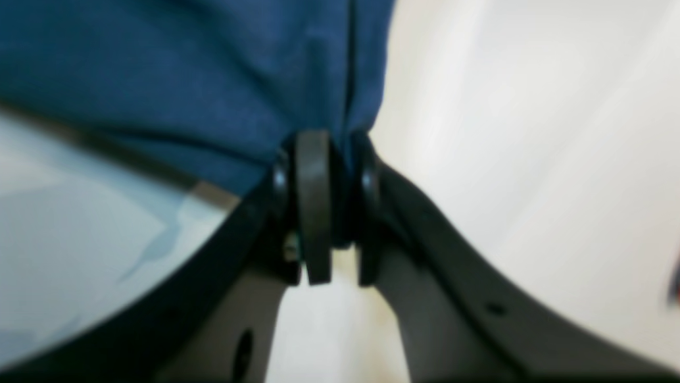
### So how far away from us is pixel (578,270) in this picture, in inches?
9.3 in

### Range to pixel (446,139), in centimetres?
19.2 cm

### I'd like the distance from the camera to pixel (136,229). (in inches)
6.0 in

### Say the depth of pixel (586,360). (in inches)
1.9 in

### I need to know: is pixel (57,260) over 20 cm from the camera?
no

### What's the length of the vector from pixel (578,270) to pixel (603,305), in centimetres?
4.0 cm

